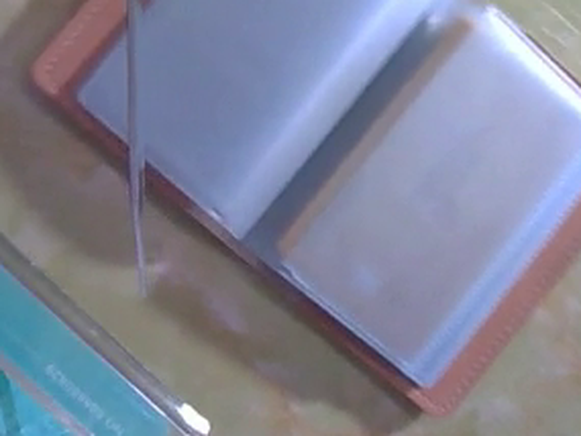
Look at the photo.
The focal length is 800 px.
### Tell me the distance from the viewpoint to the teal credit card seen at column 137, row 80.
About 20.7cm.

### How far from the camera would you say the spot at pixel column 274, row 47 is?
About 21.6cm.

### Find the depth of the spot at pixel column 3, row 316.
About 19.9cm.

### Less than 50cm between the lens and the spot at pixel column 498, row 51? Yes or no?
Yes.

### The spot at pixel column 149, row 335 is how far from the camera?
About 22.7cm.

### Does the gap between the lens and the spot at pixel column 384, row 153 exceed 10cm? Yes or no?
Yes.

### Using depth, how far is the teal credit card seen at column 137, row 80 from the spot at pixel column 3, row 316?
About 7.2cm.

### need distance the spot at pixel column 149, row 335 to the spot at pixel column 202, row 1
About 9.5cm.

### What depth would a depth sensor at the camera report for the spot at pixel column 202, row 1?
About 21.0cm.

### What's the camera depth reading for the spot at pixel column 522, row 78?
About 24.0cm.

